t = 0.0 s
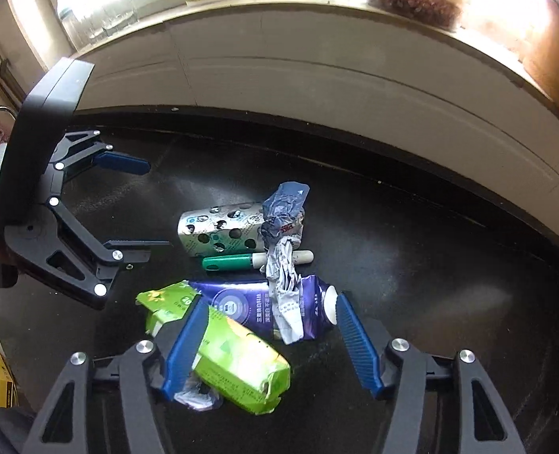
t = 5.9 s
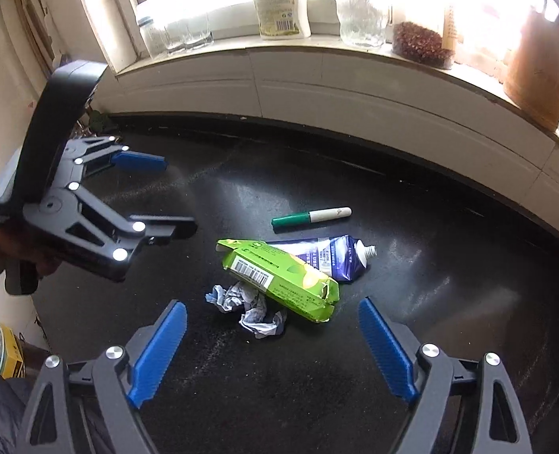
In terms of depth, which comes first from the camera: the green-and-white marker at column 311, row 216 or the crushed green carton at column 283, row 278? the crushed green carton
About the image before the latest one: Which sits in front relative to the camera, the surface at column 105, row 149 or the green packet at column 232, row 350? the green packet at column 232, row 350
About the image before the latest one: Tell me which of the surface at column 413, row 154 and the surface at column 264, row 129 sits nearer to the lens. the surface at column 413, row 154
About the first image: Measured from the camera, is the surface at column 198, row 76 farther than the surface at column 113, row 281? yes
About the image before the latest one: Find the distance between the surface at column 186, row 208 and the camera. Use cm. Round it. 26 centimetres
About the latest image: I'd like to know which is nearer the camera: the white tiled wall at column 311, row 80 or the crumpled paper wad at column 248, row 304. the crumpled paper wad
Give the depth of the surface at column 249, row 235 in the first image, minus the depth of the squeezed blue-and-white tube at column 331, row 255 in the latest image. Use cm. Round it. -5 centimetres
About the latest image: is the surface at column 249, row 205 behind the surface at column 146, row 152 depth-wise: no
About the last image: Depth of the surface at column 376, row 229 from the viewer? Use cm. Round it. 29 centimetres
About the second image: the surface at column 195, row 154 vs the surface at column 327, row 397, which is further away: the surface at column 195, row 154
